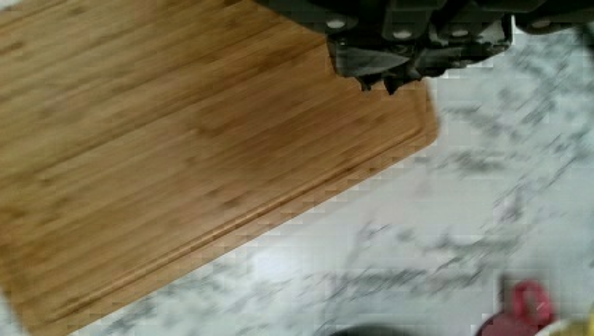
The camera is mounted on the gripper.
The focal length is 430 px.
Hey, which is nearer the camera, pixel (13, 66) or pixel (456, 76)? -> Pixel (13, 66).
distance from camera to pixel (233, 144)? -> About 0.399 m.
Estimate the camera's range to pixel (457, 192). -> About 0.432 m.
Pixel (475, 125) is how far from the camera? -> About 0.445 m.
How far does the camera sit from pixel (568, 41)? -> About 0.472 m.
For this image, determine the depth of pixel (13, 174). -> About 0.377 m.
